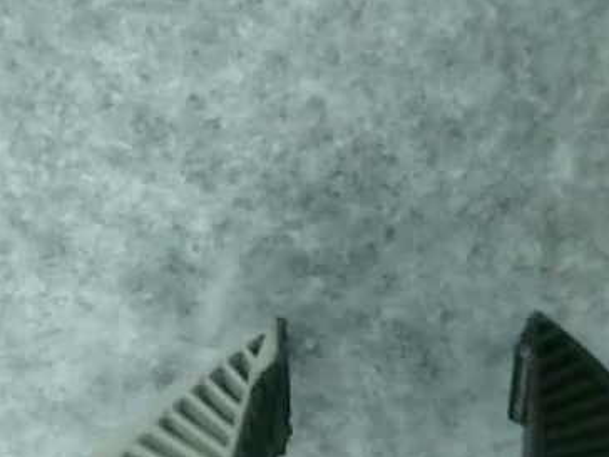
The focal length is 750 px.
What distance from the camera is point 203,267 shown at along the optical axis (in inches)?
4.56

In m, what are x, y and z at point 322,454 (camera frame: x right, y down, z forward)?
(0.003, 0.037, 0.122)

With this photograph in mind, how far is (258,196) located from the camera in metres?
0.11

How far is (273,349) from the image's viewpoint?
0.11 meters

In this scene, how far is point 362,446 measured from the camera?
0.398 feet

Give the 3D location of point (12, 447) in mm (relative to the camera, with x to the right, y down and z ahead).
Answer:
(-46, 35, 125)

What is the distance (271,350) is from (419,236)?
2.8 cm

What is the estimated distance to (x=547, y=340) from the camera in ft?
0.35

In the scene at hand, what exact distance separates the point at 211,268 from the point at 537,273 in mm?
50

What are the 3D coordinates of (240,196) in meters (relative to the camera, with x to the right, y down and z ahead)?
(-0.009, -0.005, 0.113)

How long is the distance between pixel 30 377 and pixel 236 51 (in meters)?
0.06

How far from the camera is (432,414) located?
4.69 inches

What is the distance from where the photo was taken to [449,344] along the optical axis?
0.382 feet

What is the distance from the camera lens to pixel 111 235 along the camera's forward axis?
0.379ft

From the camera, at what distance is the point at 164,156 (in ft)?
0.37

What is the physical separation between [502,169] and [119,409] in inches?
2.77

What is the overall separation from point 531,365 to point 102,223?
0.07 metres
